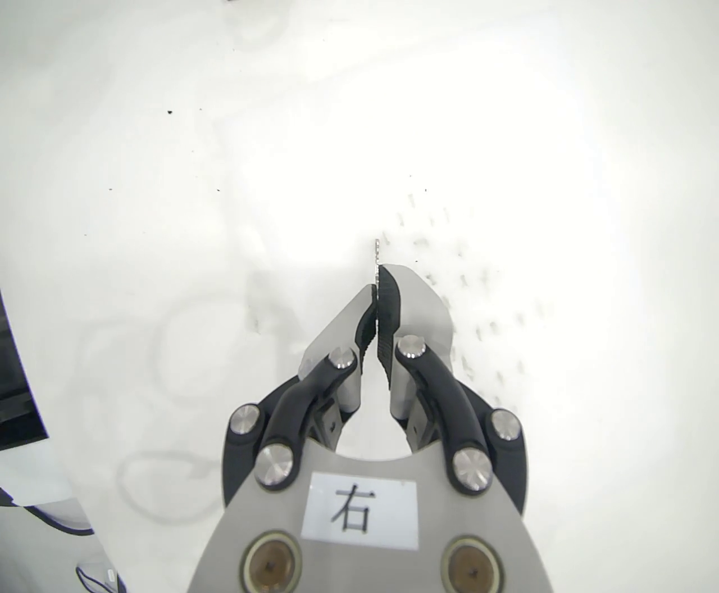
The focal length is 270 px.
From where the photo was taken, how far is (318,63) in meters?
0.15

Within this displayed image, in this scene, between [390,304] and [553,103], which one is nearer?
[390,304]

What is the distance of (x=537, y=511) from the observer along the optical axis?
0.497 ft

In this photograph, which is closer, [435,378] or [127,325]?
[435,378]

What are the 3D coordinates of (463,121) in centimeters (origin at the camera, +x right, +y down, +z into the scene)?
(5.7, -9.0, 14.9)

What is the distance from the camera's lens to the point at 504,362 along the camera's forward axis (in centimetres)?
14.9

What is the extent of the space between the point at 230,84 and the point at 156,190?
73mm

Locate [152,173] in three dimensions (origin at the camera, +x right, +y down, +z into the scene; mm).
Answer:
(-119, -61, 145)

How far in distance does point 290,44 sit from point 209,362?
18.6 centimetres

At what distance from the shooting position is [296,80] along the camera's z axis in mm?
146

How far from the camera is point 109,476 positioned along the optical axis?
5.78 inches

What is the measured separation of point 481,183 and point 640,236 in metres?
0.10

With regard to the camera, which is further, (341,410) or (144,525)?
(144,525)

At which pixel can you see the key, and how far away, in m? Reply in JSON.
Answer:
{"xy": [376, 256], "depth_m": 0.146}

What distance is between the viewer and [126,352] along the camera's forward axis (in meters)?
0.15

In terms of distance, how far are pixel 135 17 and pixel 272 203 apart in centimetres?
15.0

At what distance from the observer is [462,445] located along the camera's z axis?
0.06m

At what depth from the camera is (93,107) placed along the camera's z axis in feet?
0.47
